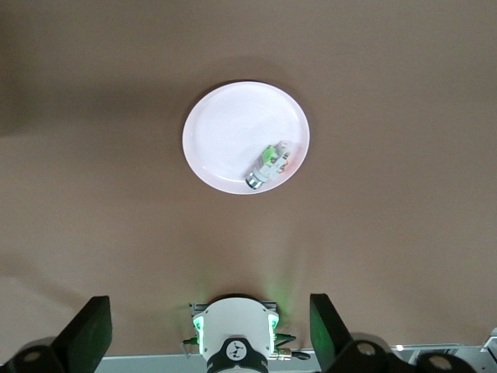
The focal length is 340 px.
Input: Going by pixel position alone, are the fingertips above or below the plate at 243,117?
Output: Below.
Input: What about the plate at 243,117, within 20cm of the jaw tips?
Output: No.
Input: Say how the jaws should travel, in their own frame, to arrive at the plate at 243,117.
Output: Right by 3.0cm, up by 10.8cm and forward by 33.8cm.
